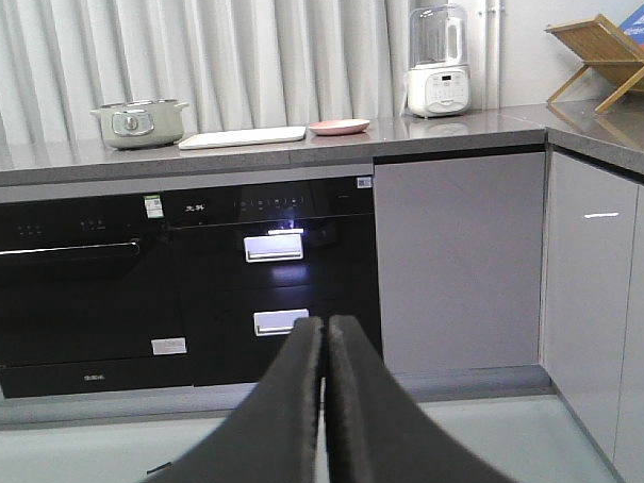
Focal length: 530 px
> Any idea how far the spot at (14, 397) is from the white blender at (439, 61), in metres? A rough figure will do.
1.8 m.
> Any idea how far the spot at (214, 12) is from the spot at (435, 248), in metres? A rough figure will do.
1.2 m.
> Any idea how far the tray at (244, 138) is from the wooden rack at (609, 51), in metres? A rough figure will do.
1.1 m.
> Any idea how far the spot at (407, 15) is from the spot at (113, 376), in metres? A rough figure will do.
1.6 m.
